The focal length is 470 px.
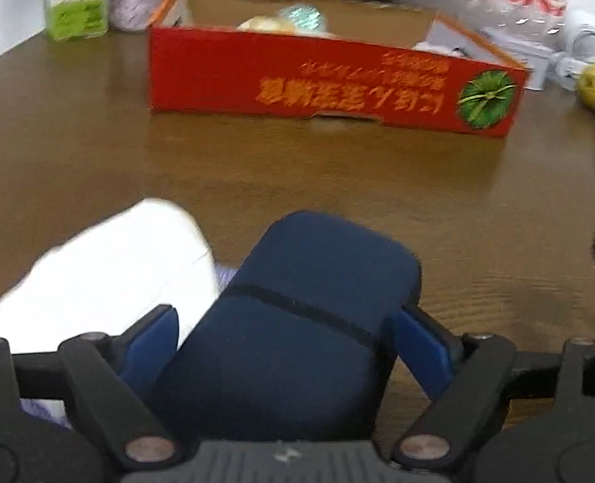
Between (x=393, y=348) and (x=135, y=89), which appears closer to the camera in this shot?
(x=393, y=348)

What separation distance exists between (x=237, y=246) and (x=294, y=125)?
15.9 cm

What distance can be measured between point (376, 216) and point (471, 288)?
73 mm

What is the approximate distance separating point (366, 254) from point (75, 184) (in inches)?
7.68

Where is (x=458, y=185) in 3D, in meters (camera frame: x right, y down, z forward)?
(0.117, -0.039, 0.324)

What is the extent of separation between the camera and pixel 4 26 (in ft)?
2.076

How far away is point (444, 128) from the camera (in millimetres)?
398

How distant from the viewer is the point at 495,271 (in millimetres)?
252

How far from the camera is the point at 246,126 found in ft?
1.162

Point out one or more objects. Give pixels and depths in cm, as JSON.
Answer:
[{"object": "desk", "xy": [41, 169], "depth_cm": 27.3}, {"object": "navy pouch", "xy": [292, 338], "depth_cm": 13.6}]

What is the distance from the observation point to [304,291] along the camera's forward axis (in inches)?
5.78

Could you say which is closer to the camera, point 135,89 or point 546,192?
point 546,192

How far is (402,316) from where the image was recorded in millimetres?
134

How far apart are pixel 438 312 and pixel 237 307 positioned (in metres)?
0.118

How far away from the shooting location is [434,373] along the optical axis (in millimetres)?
108

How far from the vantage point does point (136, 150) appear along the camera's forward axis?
30.5 cm

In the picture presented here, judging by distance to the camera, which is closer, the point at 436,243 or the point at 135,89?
the point at 436,243

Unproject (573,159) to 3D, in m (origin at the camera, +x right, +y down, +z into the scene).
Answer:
(0.276, -0.076, 0.405)
